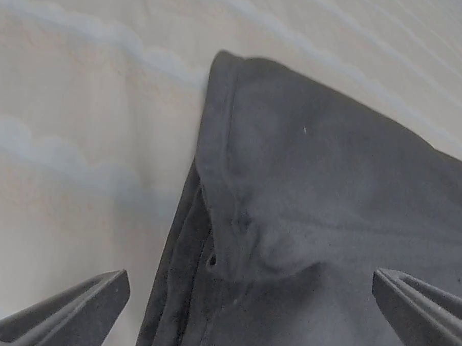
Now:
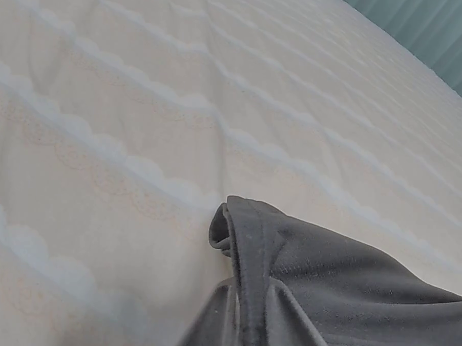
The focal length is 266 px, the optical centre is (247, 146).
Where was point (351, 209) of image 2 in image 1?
[302, 48]
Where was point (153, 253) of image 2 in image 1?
[51, 85]
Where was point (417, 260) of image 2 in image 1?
[387, 112]
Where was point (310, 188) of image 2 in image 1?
[248, 23]
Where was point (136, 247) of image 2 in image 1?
[34, 81]
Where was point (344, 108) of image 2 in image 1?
out of view
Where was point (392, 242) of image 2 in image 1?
[355, 88]
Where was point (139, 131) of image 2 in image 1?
out of view
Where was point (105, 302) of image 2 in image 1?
out of view
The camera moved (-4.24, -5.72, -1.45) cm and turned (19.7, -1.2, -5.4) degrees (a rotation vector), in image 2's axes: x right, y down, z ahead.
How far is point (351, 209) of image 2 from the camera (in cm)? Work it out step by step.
In image 1: (302, 48)
Lens distortion: too large to triangulate
Depth by eye ≈ 22.6 cm
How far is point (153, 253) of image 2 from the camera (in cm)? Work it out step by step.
In image 1: (51, 85)
Lens distortion: too large to triangulate
Depth by eye ≈ 13.4 cm
